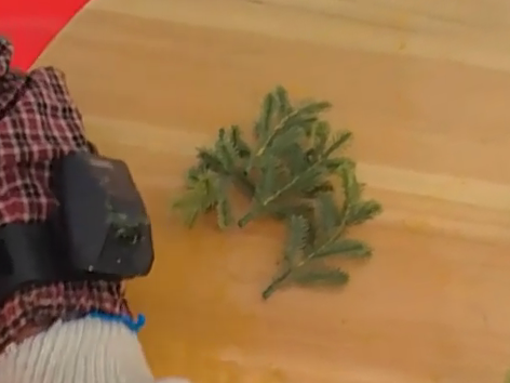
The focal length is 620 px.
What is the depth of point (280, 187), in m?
0.341
